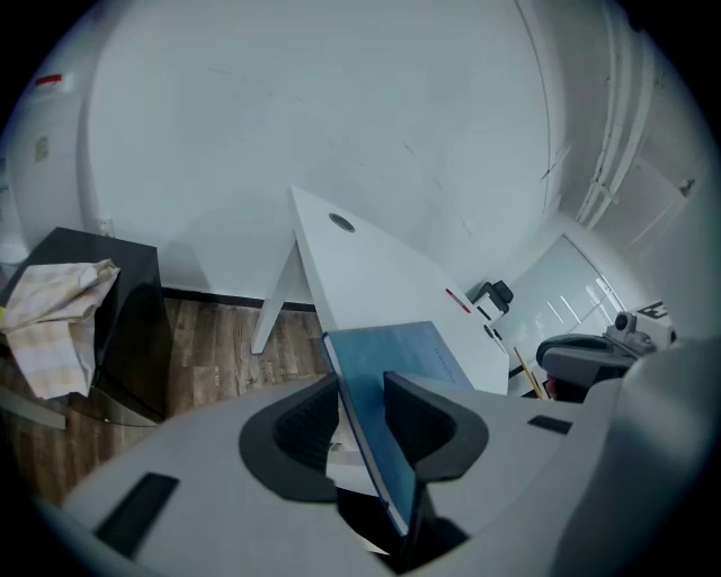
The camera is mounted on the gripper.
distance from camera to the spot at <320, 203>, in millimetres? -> 370 millimetres
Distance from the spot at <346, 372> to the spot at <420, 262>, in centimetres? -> 57.0 centimetres
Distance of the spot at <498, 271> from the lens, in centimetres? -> 214.3 centimetres
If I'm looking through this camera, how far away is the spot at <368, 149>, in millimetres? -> 513 millimetres
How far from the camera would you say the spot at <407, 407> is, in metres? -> 0.082 metres
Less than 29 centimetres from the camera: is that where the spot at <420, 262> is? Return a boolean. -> false
